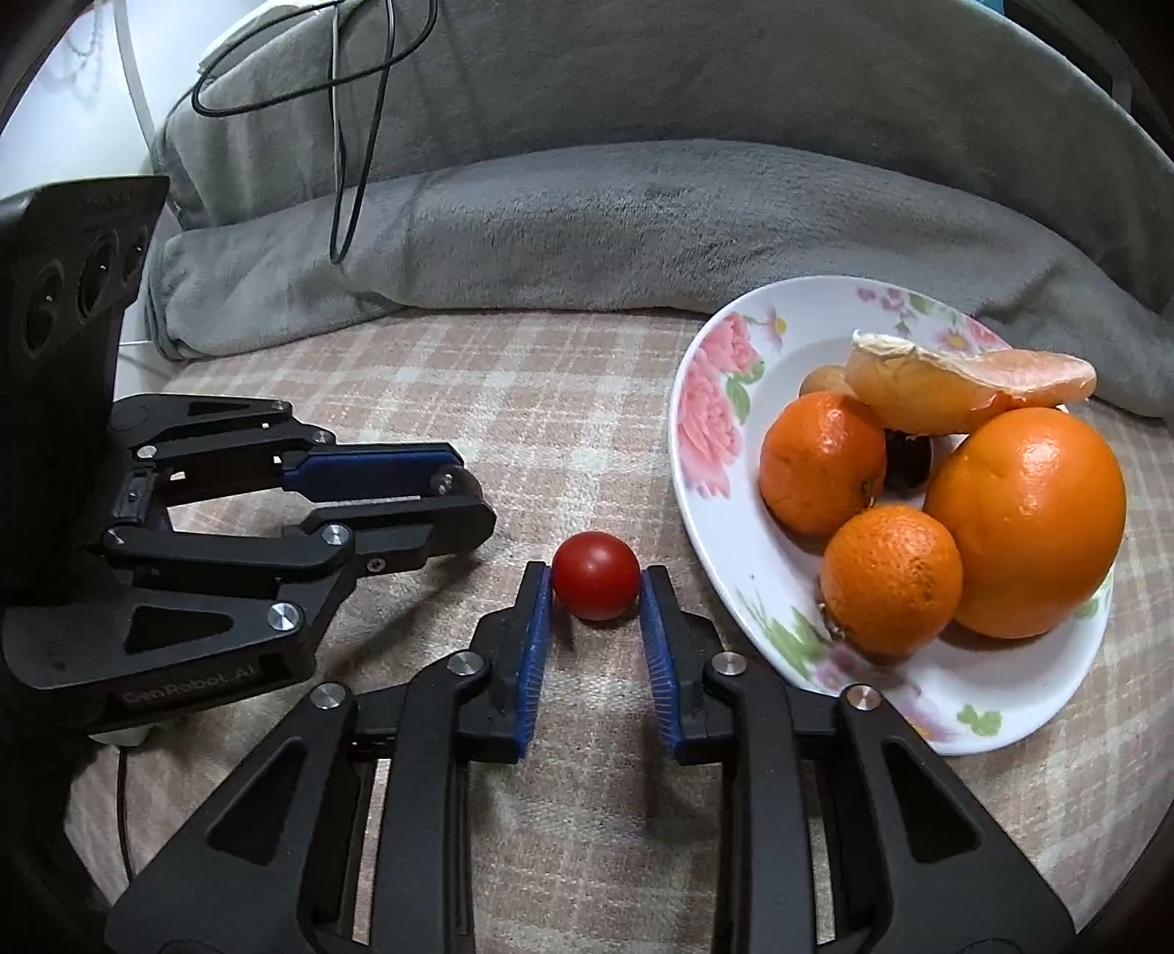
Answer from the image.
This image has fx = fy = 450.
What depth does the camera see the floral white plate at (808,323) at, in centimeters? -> 15.5 cm
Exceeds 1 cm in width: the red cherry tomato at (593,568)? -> yes
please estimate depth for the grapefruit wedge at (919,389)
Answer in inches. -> 3.4 in
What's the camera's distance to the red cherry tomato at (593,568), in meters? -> 0.110 m
